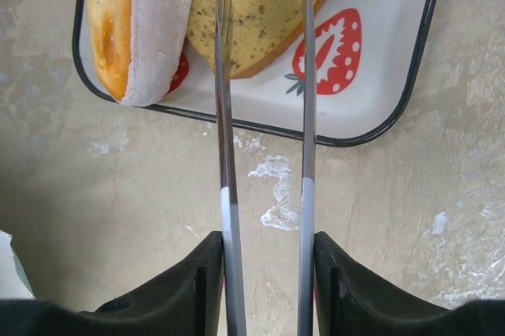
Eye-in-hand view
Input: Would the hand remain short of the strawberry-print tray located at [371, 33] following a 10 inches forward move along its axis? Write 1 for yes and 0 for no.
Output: 0
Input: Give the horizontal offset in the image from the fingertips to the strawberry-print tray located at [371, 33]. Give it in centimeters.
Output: 6.8 centimeters to the right.
